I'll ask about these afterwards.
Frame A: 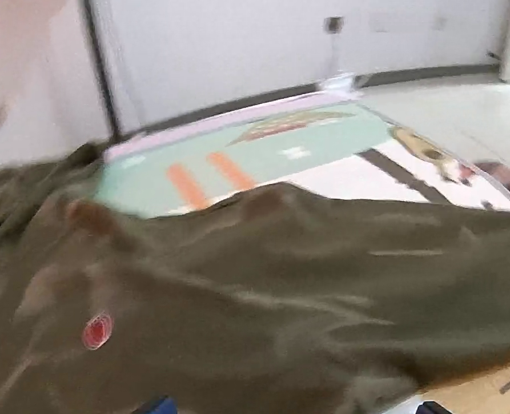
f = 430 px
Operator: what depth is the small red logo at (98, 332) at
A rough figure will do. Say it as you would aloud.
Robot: Thirty centimetres
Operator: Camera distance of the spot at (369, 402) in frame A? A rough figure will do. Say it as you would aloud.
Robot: Twenty-five centimetres
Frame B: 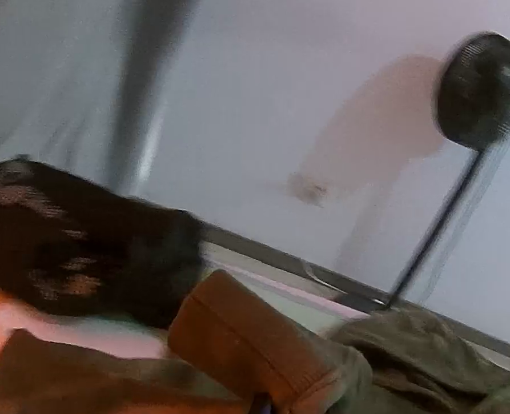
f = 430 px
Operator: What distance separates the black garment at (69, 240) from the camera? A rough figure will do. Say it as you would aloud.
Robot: Thirty-nine centimetres
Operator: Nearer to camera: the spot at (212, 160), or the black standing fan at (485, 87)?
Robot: The black standing fan at (485, 87)
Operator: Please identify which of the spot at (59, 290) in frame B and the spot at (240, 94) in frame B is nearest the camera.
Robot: The spot at (59, 290) in frame B
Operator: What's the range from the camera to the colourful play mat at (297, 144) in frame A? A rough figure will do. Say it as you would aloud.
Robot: Fifty-nine centimetres
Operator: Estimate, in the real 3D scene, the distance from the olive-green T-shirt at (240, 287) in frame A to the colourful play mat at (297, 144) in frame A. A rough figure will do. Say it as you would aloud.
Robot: Thirty centimetres
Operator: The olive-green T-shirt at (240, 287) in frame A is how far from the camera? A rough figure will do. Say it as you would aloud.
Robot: Thirty-three centimetres
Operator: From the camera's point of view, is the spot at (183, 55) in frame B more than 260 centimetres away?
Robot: No
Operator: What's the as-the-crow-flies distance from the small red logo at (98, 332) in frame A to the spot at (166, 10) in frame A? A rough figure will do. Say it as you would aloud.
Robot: One hundred thirty centimetres
